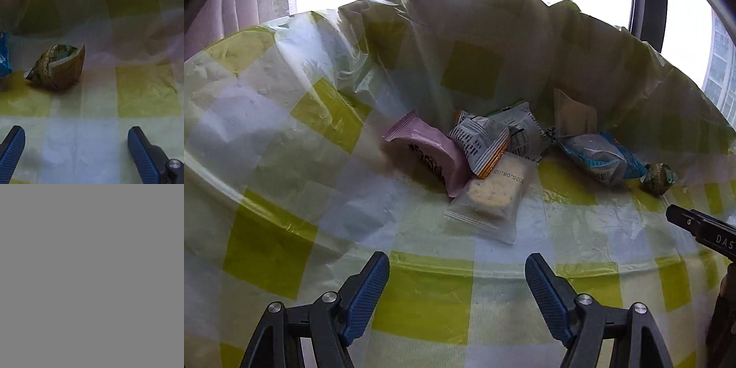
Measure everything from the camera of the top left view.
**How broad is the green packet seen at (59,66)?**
I'd estimate 4.8 cm.

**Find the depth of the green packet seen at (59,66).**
Its depth is about 14.1 cm.

